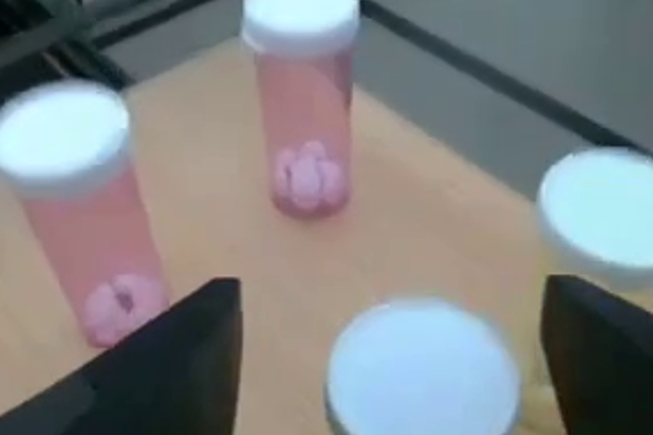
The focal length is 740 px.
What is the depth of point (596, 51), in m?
1.947
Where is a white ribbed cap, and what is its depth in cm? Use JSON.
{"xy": [58, 131], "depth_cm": 13.9}
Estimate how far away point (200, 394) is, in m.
0.081
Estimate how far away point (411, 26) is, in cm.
204.1
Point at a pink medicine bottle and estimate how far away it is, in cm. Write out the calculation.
Position in the image: (303, 3)
Opposite edges: (259, 91), (351, 95)
Apparent span = √((351 − 259)² + (95 − 91)²) = 92 px
Actual span ≈ 2.2 cm
Depth = focal length × actual span ÷ apparent span = 740 × 2.2 ÷ 92 = 17.7 cm
